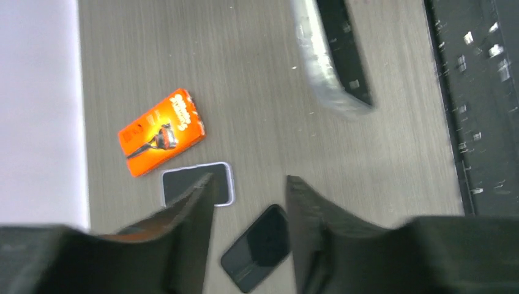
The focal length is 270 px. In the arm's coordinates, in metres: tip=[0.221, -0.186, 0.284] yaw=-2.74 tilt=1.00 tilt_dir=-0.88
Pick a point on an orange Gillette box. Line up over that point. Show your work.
Orange Gillette box: pixel (166, 131)
Where the gripper would land: (330, 171)
Error right in the picture ~ -0.295 m
Error up in the picture ~ 0.073 m
Picture right, in the arm's axes = (cos(yaw), sin(yaw)) = (cos(-2.74), sin(-2.74)) = (-0.920, -0.391)
Picture up, in the arm's axes = (-sin(yaw), cos(yaw)) = (0.391, -0.920)
Move = error right * picture right + error up * picture up = -0.295 * (-0.920, -0.391) + 0.073 * (0.391, -0.920) = (0.300, 0.048) m
Goal = tip + move = (0.221, -0.186) + (0.300, 0.048) = (0.521, -0.138) m
Distance to move = sqrt(0.300**2 + 0.048**2) = 0.304 m
Already lined up (within 0.02 m)? 0.304 >= 0.02, so no
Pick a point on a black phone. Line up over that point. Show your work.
Black phone: pixel (258, 251)
Where the gripper would land: (330, 171)
Error right in the picture ~ -0.115 m
Error up in the picture ~ -0.130 m
Picture right, in the arm's axes = (cos(yaw), sin(yaw)) = (cos(-2.74), sin(-2.74)) = (-0.920, -0.391)
Picture up, in the arm's axes = (-sin(yaw), cos(yaw)) = (0.391, -0.920)
Move = error right * picture right + error up * picture up = -0.115 * (-0.920, -0.391) + (-0.130) * (0.391, -0.920) = (0.055, 0.165) m
Goal = tip + move = (0.221, -0.186) + (0.055, 0.165) = (0.276, -0.021) m
Distance to move = sqrt(0.055**2 + 0.165**2) = 0.174 m
Already lined up (within 0.02 m)? 0.174 >= 0.02, so no
